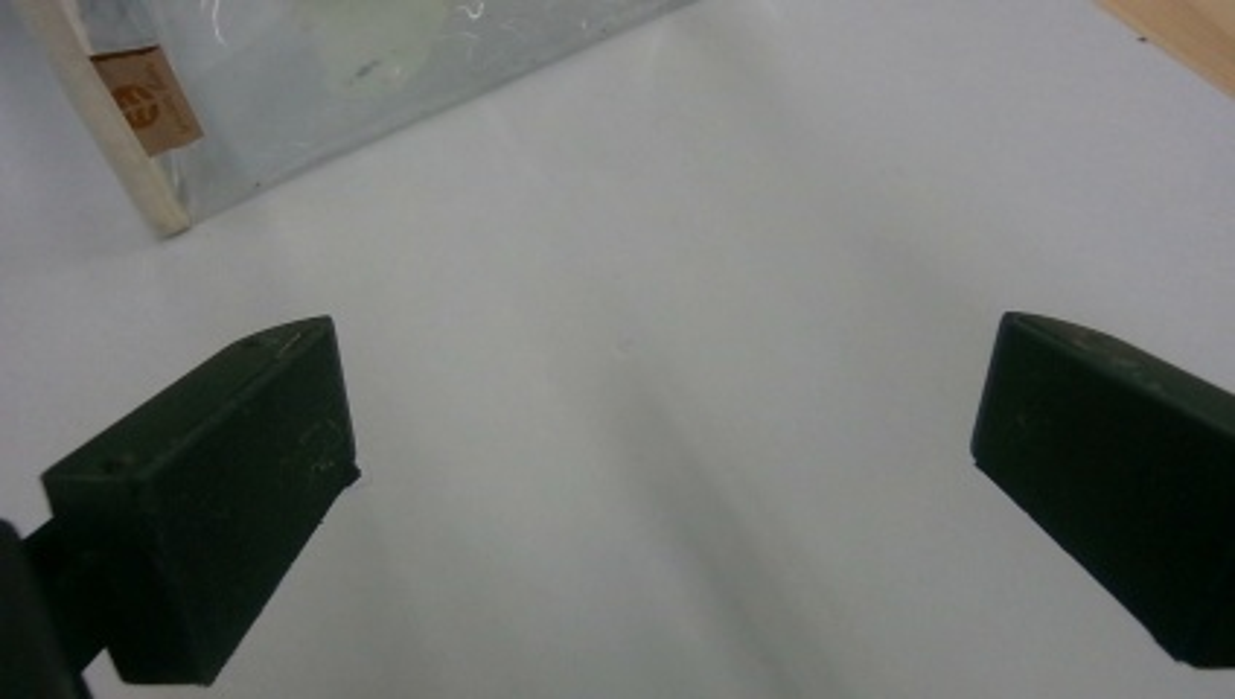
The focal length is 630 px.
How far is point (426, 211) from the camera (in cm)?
21.8
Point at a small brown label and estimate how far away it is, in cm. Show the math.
Location: (135, 71)
Opposite edges: (123, 109), (175, 83)
Size in the image = sqrt((175 - 123)**2 + (109 - 83)**2) = 58 px
Physical size ~ 1.6 cm
Depth = focal length * physical size / size in the image = 630 * 1.6 / 58 = 17.4 cm
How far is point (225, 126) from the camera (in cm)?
23.4
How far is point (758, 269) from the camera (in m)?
0.21
